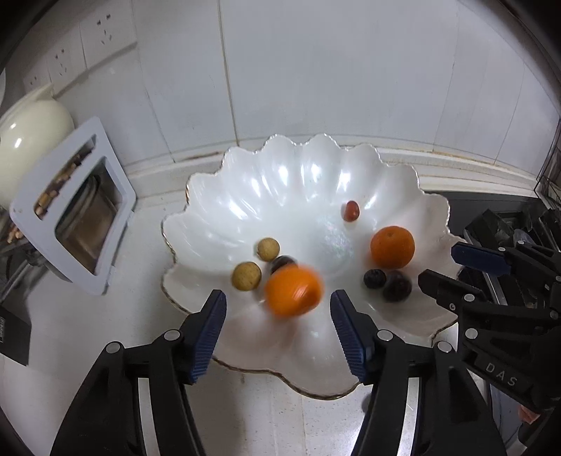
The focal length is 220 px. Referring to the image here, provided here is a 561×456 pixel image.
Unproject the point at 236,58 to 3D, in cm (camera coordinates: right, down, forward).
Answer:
(-4.8, -21.3, 18.6)

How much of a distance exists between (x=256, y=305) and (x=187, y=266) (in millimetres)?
70

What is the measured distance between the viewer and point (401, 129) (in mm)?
271

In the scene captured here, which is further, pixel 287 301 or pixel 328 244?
pixel 328 244

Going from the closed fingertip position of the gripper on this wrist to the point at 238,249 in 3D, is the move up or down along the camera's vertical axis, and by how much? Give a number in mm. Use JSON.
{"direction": "up", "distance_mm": 23}

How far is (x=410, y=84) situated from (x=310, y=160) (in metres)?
0.201

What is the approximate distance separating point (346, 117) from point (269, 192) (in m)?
0.158

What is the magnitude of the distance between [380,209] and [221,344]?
232mm

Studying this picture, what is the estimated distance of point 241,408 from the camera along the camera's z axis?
0.139 m

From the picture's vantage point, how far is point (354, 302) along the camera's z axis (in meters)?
0.189

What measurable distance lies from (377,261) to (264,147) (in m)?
0.188

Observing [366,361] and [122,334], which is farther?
[122,334]

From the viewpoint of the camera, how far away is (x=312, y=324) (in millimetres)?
174

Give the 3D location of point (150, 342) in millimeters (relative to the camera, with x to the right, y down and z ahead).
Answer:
(-131, 107, 174)

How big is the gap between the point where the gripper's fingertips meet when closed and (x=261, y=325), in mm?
57

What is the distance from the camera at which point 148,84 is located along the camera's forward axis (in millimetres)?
188

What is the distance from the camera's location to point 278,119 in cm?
26.1

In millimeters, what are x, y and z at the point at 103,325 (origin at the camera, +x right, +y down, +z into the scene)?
(-210, 105, 179)

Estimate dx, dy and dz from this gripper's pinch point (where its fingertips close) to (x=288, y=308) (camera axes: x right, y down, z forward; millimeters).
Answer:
(8, 17, 21)

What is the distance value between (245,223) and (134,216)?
7.80 inches

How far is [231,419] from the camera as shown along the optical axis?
132mm

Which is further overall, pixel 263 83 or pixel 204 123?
pixel 204 123

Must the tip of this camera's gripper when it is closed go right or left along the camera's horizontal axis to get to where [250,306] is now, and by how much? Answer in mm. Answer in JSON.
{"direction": "left", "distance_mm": 24}

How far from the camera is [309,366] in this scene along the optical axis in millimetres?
126

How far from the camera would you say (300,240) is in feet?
0.775

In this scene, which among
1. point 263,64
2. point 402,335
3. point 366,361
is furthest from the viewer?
point 263,64

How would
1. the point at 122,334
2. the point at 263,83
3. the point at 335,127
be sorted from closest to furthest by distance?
1. the point at 122,334
2. the point at 263,83
3. the point at 335,127
